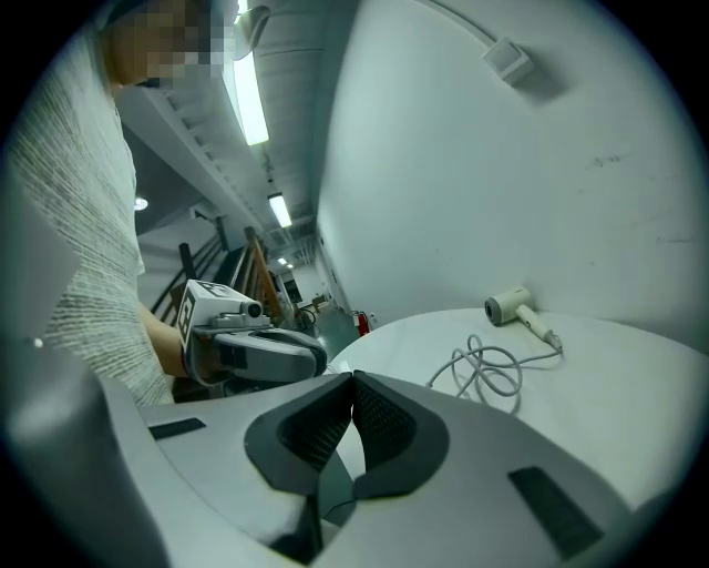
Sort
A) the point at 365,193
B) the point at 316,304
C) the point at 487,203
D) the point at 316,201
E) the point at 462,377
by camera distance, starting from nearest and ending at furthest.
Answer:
the point at 462,377, the point at 487,203, the point at 365,193, the point at 316,201, the point at 316,304

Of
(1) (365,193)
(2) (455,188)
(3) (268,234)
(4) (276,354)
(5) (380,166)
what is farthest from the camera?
(3) (268,234)

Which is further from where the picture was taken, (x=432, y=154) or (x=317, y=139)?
(x=317, y=139)

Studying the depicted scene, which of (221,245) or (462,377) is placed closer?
(462,377)

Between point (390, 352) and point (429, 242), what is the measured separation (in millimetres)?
481

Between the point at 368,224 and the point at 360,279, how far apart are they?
789 millimetres

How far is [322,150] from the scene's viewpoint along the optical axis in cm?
139.6

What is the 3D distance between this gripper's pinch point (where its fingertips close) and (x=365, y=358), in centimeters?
40.6

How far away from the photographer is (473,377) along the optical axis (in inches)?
9.61

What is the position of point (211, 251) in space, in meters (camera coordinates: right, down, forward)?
(-3.312, -0.840, 3.140)

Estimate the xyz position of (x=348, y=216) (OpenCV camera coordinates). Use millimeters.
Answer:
(-48, -663, 1496)

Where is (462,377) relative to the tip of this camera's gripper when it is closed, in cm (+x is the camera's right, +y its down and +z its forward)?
(21.9, 12.3, 16.1)

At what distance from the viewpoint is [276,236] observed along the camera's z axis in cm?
365.5

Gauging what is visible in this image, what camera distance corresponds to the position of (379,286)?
1.429 metres

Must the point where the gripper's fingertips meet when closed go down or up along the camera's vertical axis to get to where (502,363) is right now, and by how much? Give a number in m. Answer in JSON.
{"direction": "down", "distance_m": 0.097}

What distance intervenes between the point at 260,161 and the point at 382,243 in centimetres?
183.4

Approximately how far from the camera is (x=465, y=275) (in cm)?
53.3

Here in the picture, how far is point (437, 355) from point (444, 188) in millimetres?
524

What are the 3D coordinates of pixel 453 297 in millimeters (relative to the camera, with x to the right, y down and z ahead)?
(417, 44, 632)

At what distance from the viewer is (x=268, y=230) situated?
3.368m

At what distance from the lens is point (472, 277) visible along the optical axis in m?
0.508

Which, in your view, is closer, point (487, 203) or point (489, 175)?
point (489, 175)

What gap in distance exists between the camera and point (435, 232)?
601mm

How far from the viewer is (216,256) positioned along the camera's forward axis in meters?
3.349

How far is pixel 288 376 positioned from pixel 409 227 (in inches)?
31.23

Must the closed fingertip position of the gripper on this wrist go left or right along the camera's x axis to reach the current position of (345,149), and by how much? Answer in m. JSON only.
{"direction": "left", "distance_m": 0.053}

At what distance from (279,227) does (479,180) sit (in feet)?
12.534
